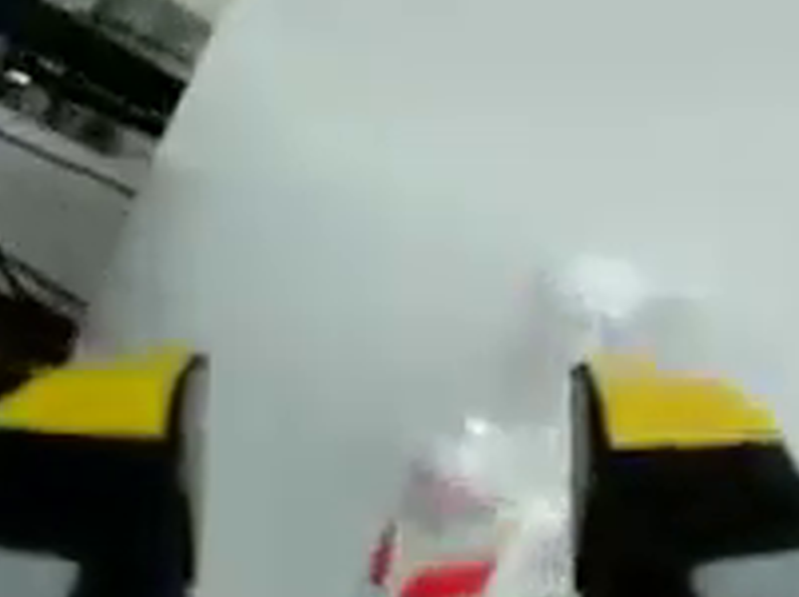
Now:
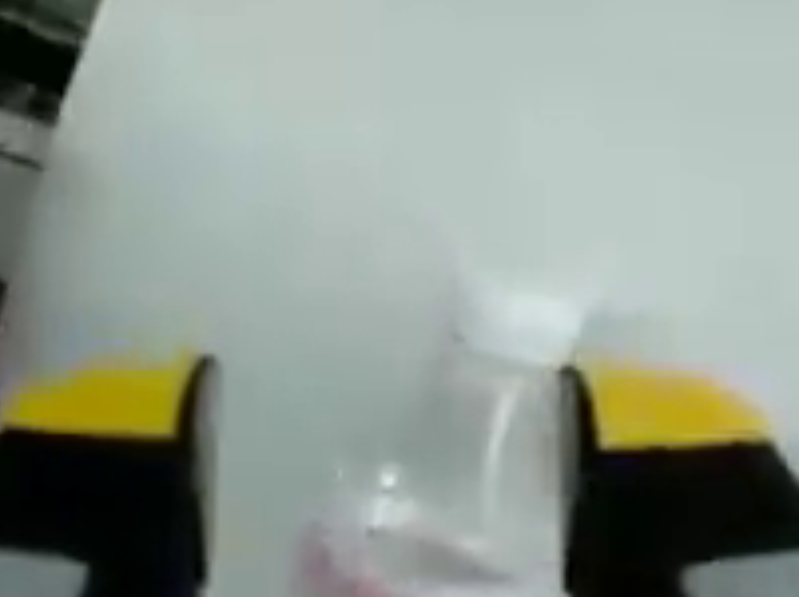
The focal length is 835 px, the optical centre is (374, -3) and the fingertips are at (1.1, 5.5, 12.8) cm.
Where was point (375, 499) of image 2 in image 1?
[468, 437]
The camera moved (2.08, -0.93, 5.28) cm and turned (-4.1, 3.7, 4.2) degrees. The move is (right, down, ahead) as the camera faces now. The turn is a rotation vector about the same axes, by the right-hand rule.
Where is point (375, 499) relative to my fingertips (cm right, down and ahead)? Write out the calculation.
Same point in image 1: (468, 437)
Lens distortion: too large to triangulate
Depth ≈ 15.8 cm
Right of the camera ≈ 0.0 cm
Down from the camera ≈ 10.9 cm
Offset = (right, down, depth) − fingertips = (0.0, 10.9, 15.8) − (1.1, 5.5, 12.8) = (-1.1, 5.4, 3.0) cm
If I closed now, would that point be between the fingertips? no
